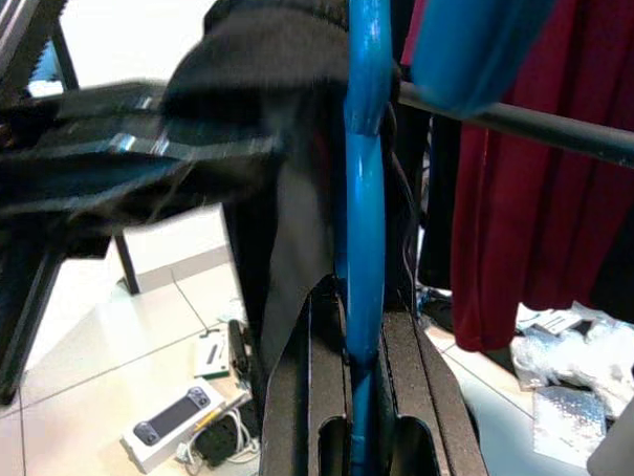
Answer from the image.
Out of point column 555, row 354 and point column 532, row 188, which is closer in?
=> point column 532, row 188
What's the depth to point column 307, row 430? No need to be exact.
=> about 0.07 m
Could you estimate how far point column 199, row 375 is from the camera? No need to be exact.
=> about 1.12 m
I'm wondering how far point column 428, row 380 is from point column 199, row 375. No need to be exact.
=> about 1.15 m
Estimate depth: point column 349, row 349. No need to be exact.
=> about 0.08 m
